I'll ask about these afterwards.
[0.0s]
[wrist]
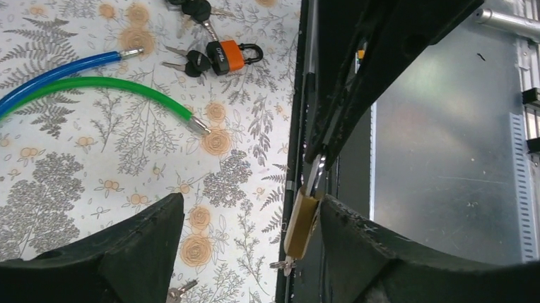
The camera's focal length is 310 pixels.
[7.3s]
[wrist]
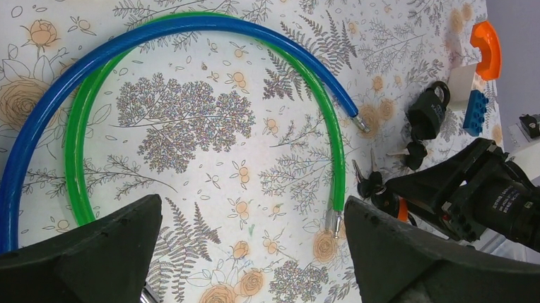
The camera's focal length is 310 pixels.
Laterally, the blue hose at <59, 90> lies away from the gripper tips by 138mm to the left.
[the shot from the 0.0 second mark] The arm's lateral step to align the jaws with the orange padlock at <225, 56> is 38mm to the left.
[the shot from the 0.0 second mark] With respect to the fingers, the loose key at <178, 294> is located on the left.
